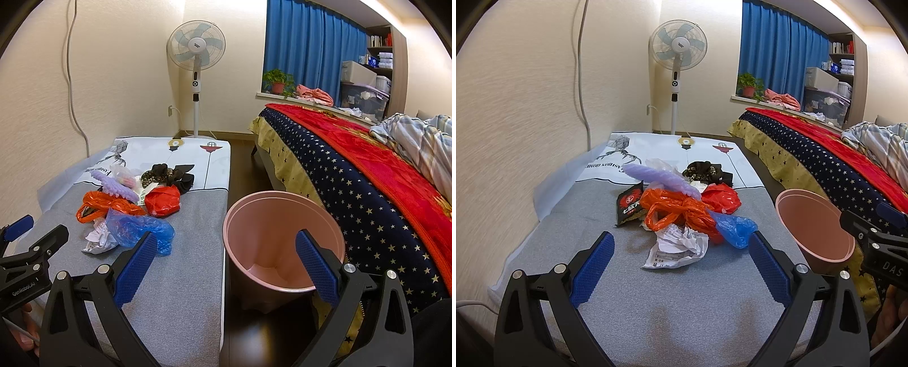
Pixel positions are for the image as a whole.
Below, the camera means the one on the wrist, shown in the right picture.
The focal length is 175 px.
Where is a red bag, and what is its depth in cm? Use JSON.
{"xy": [721, 197], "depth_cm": 31.8}
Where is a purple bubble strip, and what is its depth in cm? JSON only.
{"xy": [663, 178], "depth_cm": 27.2}
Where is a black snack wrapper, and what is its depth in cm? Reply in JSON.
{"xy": [629, 204], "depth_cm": 28.5}
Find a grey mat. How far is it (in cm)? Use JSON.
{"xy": [653, 296], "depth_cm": 17.5}
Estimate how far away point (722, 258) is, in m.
0.23
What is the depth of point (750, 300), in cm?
17.0
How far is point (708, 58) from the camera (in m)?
1.27
